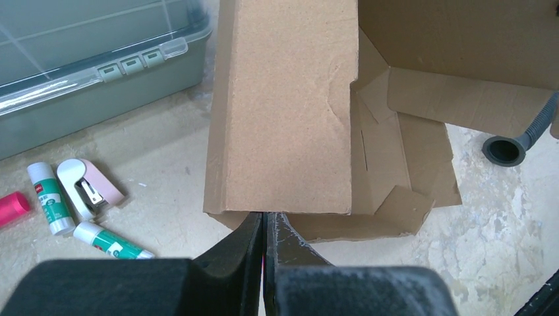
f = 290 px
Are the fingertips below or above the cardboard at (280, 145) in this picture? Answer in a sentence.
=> The fingertips appear below the cardboard at (280, 145) in the picture.
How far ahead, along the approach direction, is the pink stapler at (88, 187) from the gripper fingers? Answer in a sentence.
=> The axial distance from the jaws to the pink stapler at (88, 187) is 99 mm.
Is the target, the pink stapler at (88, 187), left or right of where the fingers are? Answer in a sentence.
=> From the hand's current position, the pink stapler at (88, 187) is to the left.
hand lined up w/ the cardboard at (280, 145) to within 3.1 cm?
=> no
